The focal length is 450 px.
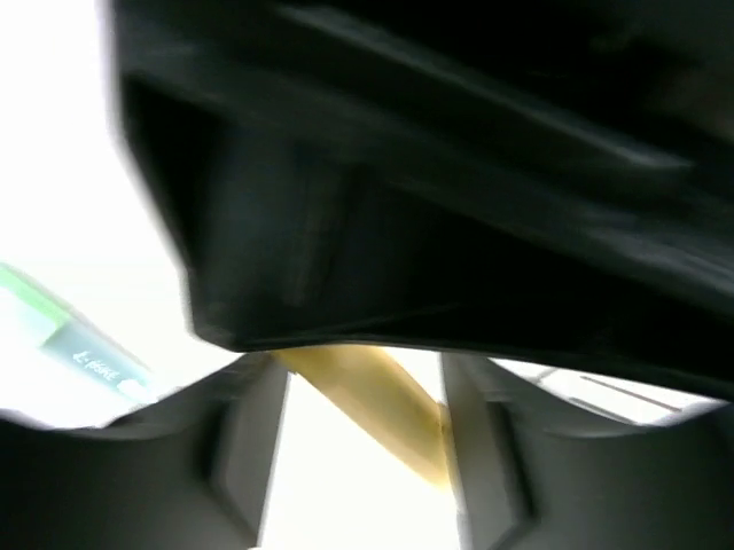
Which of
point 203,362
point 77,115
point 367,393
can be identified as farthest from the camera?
point 203,362

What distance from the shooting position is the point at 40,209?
0.703 ft

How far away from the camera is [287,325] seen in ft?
0.282

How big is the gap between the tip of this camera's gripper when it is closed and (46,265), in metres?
0.170

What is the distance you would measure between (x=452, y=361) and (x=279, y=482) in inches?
8.67

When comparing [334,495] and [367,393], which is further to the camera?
[334,495]

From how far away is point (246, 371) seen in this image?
0.102 m

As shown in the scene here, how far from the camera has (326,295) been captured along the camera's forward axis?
0.075 metres

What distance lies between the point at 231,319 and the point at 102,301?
0.176 meters

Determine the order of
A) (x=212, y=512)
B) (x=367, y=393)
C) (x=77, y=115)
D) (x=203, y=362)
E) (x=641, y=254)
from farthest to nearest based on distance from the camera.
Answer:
1. (x=203, y=362)
2. (x=77, y=115)
3. (x=367, y=393)
4. (x=212, y=512)
5. (x=641, y=254)

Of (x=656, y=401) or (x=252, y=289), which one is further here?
(x=656, y=401)

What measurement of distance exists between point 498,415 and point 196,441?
4.8 cm

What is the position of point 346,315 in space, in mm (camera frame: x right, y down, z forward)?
(-3, 7, 77)

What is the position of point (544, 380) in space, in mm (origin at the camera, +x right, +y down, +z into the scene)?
(147, 88, 365)

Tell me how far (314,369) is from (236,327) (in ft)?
0.100

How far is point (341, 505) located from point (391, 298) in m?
0.285

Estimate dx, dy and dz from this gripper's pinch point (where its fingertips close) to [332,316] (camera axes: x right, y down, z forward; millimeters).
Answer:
(-5, -13, -70)

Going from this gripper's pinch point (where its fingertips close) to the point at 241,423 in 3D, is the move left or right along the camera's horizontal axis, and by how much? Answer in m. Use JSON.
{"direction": "left", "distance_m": 0.024}

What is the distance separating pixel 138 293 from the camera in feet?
0.780

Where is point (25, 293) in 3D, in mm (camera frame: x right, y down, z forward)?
(-162, 10, 214)

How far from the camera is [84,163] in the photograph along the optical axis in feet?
0.724

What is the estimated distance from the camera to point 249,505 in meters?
0.093

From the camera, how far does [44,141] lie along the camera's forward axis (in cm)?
21.2

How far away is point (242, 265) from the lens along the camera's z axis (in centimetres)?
7.6

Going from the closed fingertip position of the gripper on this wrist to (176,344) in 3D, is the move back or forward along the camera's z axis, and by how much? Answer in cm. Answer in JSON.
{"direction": "forward", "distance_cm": 10.0}

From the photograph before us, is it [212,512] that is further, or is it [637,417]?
[637,417]

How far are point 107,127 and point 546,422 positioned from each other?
0.786 feet
